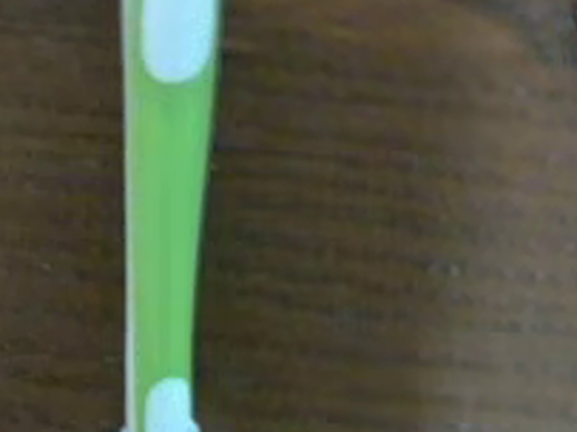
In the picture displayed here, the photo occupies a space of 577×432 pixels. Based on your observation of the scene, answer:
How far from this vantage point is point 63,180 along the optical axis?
10.3 centimetres

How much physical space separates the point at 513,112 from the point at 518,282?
0.75 inches

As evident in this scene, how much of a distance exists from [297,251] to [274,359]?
0.013 meters

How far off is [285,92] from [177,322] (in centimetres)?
2.8

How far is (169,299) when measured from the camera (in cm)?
10.4

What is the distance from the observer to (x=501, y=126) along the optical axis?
111 mm

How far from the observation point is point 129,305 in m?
0.104

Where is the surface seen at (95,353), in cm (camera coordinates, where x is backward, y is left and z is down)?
(-10.5, 2.2, 1.6)

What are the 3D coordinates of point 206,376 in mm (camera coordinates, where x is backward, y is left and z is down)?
(-107, 10, 19)

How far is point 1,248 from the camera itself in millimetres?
102

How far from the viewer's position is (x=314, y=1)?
0.347ft

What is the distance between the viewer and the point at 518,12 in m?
0.110

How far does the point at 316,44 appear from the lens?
0.348ft

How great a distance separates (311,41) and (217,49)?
0.033 feet

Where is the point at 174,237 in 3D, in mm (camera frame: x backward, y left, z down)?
(-104, 13, 2)

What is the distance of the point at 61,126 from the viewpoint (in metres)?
0.102

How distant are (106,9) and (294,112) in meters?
0.024
